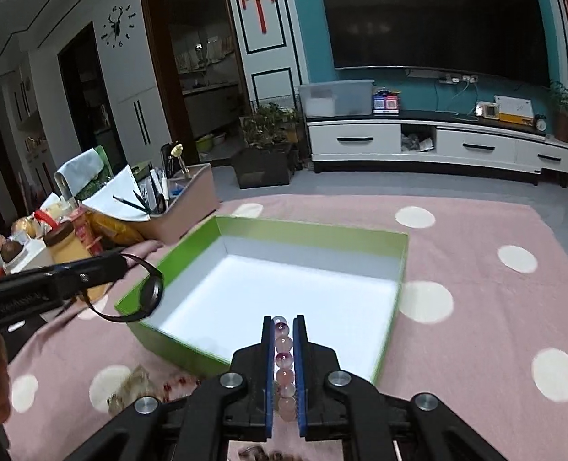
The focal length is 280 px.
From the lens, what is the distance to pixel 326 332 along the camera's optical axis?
28.3 centimetres

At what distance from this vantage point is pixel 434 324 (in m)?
0.263

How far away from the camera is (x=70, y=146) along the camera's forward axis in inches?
111.49

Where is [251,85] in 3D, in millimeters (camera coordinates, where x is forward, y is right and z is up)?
(2014, -251, 1150)

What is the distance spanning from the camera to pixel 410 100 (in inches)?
68.06

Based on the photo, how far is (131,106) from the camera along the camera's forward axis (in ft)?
8.003

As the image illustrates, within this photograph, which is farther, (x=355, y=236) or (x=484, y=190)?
(x=484, y=190)

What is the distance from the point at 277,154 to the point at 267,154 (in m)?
0.062

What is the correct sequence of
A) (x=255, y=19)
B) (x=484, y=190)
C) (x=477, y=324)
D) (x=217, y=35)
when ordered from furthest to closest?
(x=217, y=35) → (x=255, y=19) → (x=484, y=190) → (x=477, y=324)

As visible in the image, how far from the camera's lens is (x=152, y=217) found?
0.488 metres

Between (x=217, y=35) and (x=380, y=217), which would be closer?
(x=380, y=217)

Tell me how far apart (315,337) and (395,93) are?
182.8cm

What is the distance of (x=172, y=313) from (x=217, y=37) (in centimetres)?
432.2

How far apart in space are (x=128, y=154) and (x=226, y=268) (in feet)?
10.051

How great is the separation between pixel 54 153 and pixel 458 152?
4218 mm

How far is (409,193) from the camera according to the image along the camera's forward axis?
59.23 inches

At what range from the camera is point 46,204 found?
0.572 meters

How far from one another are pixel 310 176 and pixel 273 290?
165.2 centimetres

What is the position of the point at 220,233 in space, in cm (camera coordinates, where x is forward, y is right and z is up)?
(42.6, -9.8, -0.5)

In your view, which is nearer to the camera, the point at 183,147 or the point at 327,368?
the point at 327,368

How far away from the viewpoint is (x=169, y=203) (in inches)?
20.77

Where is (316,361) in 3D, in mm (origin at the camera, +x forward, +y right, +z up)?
(90, 11, -46)

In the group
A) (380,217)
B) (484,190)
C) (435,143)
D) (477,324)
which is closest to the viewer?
(477,324)
